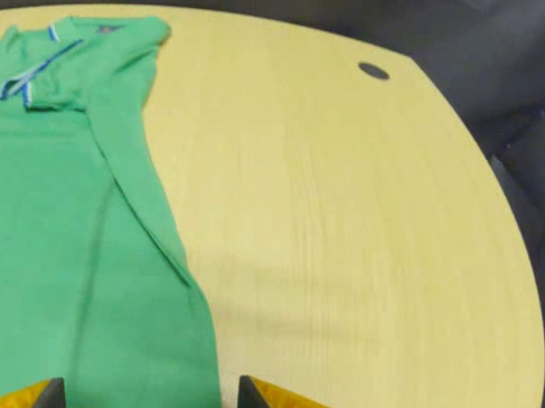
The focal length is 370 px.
Pixel (300,304) lies at roughly 23.7 cm from the camera.
From where the picture was taken, pixel (440,318) is about 26.5 cm away.
Pixel (315,373) appears at a camera distance of 20.7 cm.
